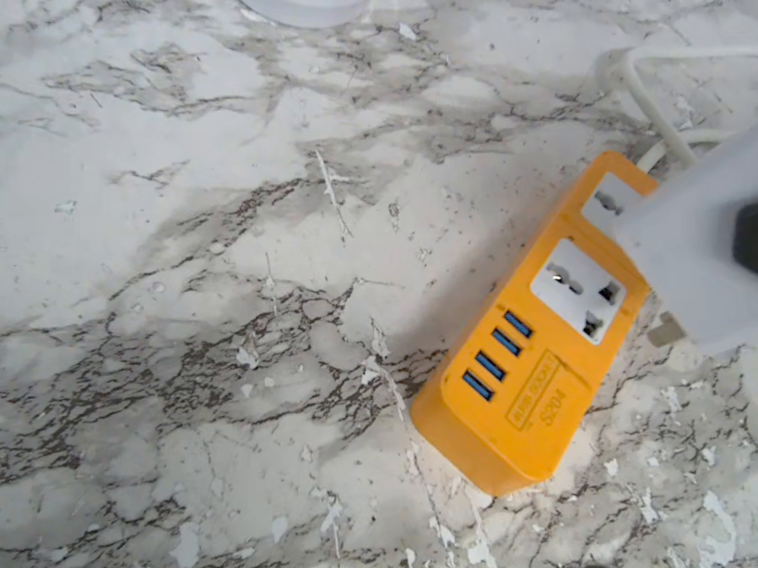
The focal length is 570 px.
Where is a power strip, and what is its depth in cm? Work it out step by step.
Pixel: (501, 403)
Edge pixels: (501, 285), (610, 366)
Span in pixels = √((610 − 501)² + (366 − 285)²) = 136 px
Actual span ≈ 4.9 cm
Depth = focal length × actual span / span in pixels = 570 × 4.9 / 136 = 20.5 cm
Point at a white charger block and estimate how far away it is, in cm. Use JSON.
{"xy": [676, 228], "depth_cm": 16.1}
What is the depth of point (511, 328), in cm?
21.4
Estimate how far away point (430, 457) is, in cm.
22.1
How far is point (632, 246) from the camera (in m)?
0.176
